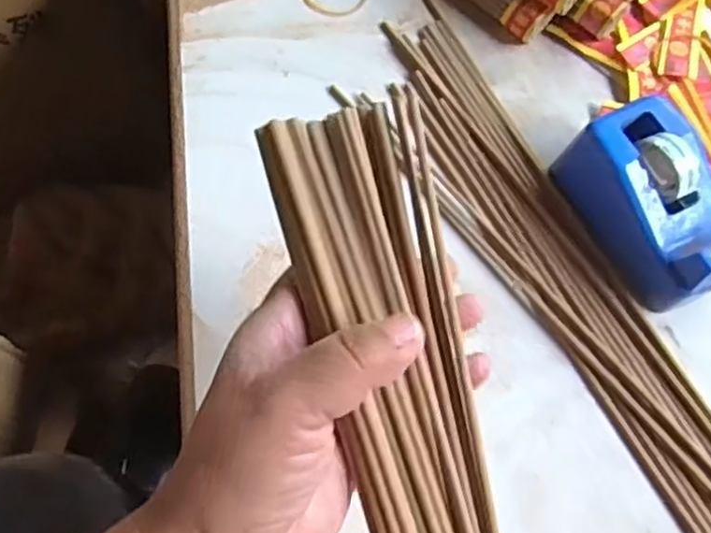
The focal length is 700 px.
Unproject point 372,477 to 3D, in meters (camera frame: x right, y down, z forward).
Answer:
(0.005, 0.073, 0.251)

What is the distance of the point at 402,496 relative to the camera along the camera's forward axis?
0.829 ft

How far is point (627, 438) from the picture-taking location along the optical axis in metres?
0.366

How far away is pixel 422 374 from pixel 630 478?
0.160 m

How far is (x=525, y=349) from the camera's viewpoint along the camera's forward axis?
37.4cm

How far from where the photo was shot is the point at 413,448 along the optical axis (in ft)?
0.838

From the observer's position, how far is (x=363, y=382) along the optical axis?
225mm

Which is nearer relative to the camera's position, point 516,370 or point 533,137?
point 516,370

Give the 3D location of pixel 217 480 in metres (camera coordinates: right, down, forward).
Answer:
(-0.043, 0.066, 0.220)

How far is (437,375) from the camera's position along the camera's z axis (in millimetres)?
260

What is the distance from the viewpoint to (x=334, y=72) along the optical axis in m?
0.423

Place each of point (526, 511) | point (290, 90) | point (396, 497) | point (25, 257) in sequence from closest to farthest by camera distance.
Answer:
point (396, 497), point (526, 511), point (290, 90), point (25, 257)

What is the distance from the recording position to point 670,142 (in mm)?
361

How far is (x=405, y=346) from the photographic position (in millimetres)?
230

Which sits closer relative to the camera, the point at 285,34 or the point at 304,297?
the point at 304,297

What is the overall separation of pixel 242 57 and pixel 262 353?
241 mm

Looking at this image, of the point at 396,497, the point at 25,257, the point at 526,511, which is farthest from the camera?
the point at 25,257

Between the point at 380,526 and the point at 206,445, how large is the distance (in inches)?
2.72

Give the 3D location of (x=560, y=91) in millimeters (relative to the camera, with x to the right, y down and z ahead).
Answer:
(124, -108, 435)

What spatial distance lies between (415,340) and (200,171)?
206 mm

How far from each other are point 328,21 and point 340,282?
0.243 meters

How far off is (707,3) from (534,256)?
8.48 inches
